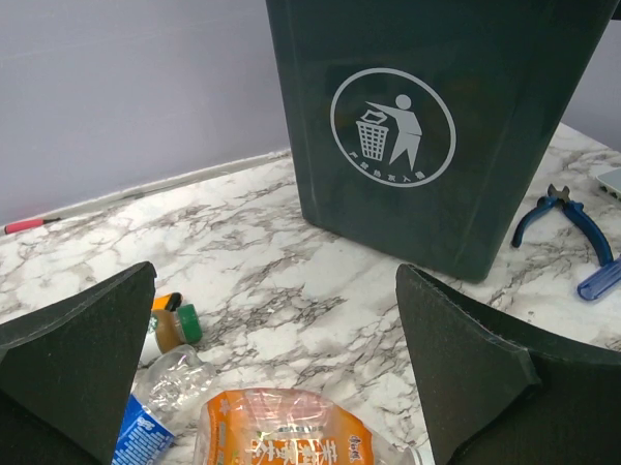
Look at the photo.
[request] For the gripper to distance itself from the bin @ (429, 80), does it need to move left or right?
[reply] left
[request] Going by the photo, to move the orange label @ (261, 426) to where the bin @ (429, 80) is, would you go right or left?
[reply] right
[request] Considering only the image's vertical axis, to reach the bin @ (429, 80), which way does the orange label need to move?
[reply] up
